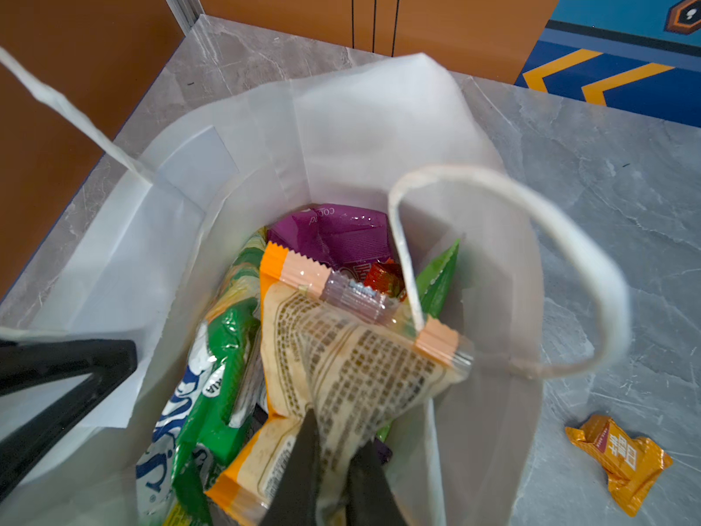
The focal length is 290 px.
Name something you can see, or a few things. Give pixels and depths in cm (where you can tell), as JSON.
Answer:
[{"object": "magenta packet", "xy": [340, 237], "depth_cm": 25.2}, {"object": "orange-edged clear plastic packet", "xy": [354, 364]}]

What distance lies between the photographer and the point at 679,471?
317 millimetres

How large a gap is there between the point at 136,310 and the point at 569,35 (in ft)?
1.854

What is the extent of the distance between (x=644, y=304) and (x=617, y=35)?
0.315 m

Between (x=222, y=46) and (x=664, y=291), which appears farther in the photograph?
(x=222, y=46)

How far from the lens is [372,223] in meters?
0.245

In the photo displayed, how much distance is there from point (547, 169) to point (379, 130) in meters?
0.371

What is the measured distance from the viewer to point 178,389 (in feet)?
0.404

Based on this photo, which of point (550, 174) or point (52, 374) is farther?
point (550, 174)

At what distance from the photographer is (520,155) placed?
42.8 cm

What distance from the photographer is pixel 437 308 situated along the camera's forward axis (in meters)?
0.150

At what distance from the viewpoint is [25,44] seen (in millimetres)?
356

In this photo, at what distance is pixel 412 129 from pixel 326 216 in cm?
11.9

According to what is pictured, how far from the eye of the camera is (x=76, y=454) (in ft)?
0.390

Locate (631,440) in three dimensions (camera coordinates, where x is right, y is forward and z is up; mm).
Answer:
(272, 309, -161)

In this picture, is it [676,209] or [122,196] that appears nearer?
[122,196]

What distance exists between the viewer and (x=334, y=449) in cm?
7.7

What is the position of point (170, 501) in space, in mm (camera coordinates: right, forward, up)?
(-84, 134, -103)
